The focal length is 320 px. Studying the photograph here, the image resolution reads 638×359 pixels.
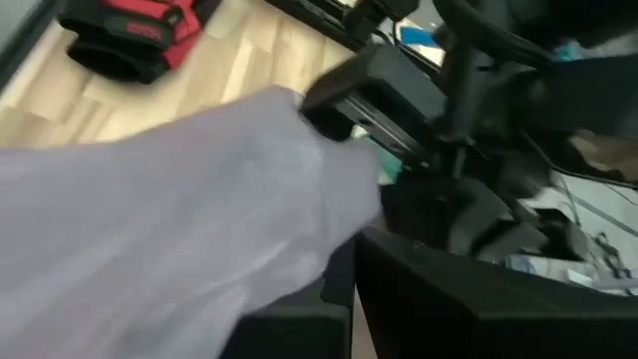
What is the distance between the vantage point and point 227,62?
17.05 inches

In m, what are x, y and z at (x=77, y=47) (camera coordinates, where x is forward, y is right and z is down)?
(0.325, -0.247, -0.136)

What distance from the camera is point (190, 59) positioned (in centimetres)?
40.6

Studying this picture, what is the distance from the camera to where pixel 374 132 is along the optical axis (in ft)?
0.460

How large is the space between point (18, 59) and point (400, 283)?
42.0cm

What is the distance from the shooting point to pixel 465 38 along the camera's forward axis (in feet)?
0.541

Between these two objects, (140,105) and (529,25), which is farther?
(140,105)

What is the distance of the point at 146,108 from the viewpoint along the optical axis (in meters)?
0.357

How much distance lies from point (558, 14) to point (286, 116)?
5.33 inches

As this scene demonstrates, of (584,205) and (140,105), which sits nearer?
(140,105)

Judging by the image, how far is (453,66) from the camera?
0.164m

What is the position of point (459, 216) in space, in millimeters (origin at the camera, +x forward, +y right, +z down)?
(147, 63, 16)

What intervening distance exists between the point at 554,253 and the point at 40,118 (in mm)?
432

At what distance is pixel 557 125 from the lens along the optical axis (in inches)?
5.20

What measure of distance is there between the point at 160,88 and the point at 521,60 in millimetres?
361

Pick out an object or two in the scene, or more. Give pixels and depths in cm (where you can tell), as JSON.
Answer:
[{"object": "red-and-black glove", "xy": [136, 36], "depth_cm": 32.4}, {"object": "lilac film", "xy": [298, 229]}]

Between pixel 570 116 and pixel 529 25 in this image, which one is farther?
pixel 529 25

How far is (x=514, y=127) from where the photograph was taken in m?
0.149
